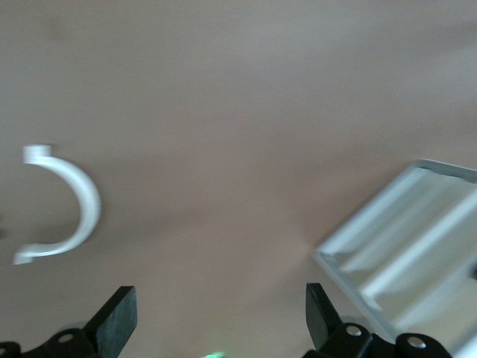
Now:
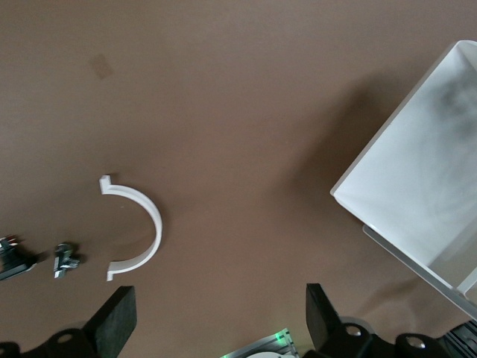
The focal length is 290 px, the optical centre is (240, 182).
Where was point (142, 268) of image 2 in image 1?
[62, 255]
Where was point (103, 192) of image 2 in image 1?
[34, 160]
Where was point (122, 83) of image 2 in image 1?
[77, 50]
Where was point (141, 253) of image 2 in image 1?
[64, 238]
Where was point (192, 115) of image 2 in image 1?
[147, 99]
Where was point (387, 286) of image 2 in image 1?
hidden
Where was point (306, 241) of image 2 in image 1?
[250, 259]
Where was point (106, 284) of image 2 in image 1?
[18, 266]
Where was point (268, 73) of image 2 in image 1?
[233, 73]
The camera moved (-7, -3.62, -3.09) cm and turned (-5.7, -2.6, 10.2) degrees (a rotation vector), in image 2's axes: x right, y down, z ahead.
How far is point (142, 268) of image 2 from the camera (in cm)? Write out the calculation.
Same point in image 1: (62, 255)
Lens distortion: small
With the camera's turn undone = (62, 255) rotated by (5.7, 2.6, -10.2) degrees = (96, 251)
Disparity in x = 96 - 142 = -46 px
Pixels from centre = 96 - 240 = -144 px
Depth = (focal length * move right - pixels from centre * move ahead) / disparity = (290 * (-7) - (-144) * (-3.09)) / (-46) = (-2030 - 444.96) / (-46) = -2474.96 / (-46) = 53.8 cm
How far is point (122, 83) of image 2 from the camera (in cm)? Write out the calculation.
Same point in image 1: (77, 50)
Lens distortion: small
With the camera's turn undone = (77, 50) rotated by (5.7, 2.6, -10.2) degrees = (63, 49)
Disparity in x = 63 - 122 = -59 px
Pixels from centre = 63 - 240 = -177 px
Depth = (focal length * move right - pixels from centre * move ahead) / disparity = (290 * (-7) - (-177) * (-3.09)) / (-59) = (-2030 - 546.93) / (-59) = -2576.93 / (-59) = 43.7 cm
